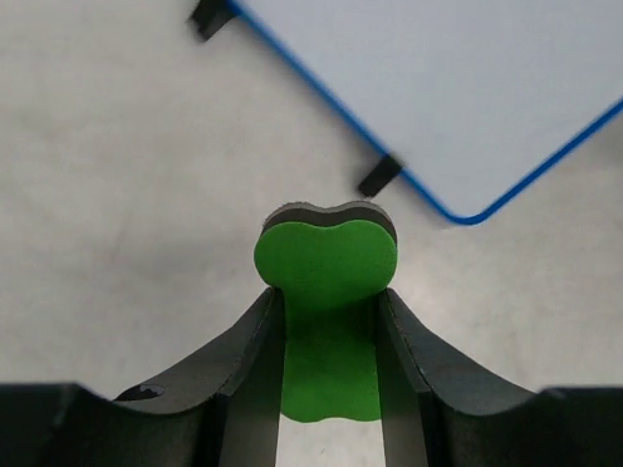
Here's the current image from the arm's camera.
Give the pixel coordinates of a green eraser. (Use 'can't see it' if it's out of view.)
(324, 261)
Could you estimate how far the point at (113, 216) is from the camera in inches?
About 11.6 inches.
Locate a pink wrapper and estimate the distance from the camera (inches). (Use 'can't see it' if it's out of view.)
can't see it
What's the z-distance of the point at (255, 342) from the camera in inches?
I'd estimate 3.9 inches.
